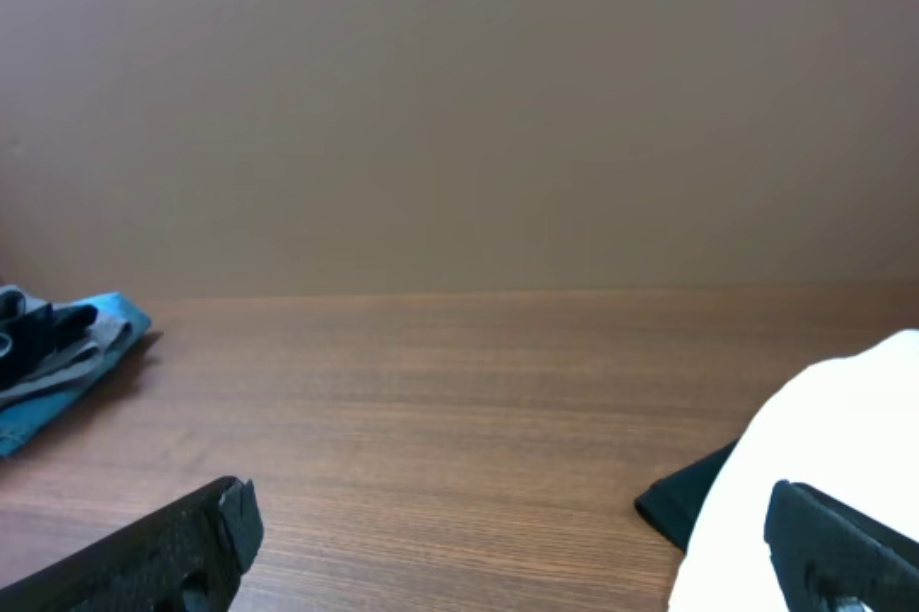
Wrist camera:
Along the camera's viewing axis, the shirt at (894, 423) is 346 mm out.
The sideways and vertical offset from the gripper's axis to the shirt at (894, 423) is 239 mm to the right and 142 mm down.
